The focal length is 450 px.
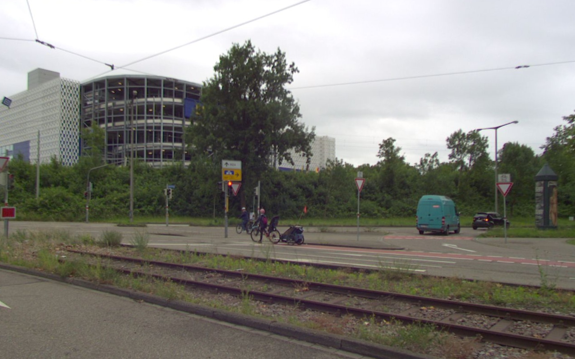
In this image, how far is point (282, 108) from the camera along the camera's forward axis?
51.2 meters

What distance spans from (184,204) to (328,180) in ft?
59.0

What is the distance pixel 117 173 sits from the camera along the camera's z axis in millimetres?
59096

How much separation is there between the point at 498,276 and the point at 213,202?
48385 mm

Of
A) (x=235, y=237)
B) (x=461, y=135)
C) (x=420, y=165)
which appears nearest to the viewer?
(x=235, y=237)

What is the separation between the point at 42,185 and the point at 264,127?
2819 centimetres

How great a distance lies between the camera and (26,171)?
54.8m

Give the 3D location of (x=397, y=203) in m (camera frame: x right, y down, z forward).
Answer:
(15.74, 3.40, 66.34)

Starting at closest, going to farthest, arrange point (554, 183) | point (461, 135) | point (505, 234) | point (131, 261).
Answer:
point (131, 261)
point (505, 234)
point (554, 183)
point (461, 135)

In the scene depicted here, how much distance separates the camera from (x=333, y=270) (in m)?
11.0

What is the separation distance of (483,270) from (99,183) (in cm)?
5197

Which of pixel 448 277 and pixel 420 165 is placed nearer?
pixel 448 277

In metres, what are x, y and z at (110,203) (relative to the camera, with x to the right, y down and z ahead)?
(-20.54, 2.67, 50.78)

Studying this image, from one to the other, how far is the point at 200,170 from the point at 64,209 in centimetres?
1534

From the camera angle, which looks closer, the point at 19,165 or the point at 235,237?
the point at 235,237

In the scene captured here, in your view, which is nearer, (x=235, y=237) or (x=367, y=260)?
(x=367, y=260)

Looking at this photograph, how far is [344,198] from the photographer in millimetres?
55211

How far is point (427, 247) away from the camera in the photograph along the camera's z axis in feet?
70.5

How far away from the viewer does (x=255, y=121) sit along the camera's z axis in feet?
171

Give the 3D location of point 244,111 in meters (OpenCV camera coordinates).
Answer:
(-5.12, -7.82, 52.88)

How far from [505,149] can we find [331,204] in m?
25.8

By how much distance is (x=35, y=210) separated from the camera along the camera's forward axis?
154ft

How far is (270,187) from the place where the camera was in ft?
201
